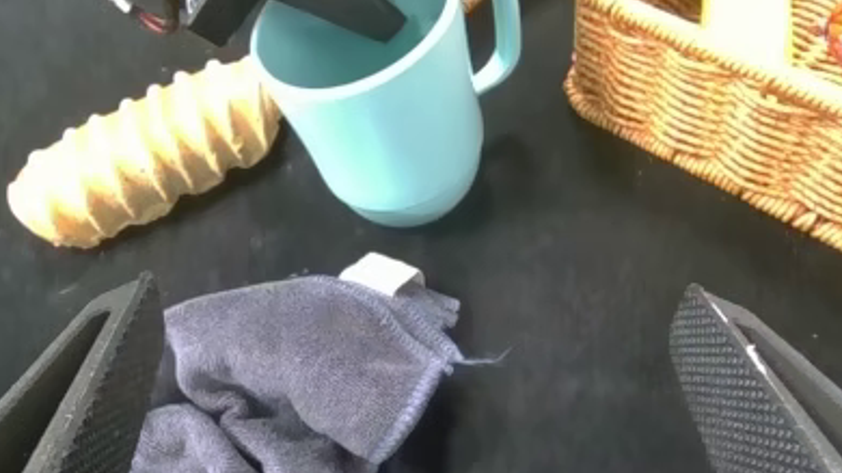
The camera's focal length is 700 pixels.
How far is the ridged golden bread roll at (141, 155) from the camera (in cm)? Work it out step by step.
Physical size ≈ 5.7 cm
Endpoints: (118, 110), (170, 210)
Size in the image = sqrt((170 - 118)^2 + (210 - 110)^2) = 113 px
Distance = focal length * physical size / size in the image = 700 * 5.7 / 113 = 35.3 cm
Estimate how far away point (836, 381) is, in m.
0.248
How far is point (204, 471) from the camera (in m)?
0.252
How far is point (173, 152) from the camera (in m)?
0.341
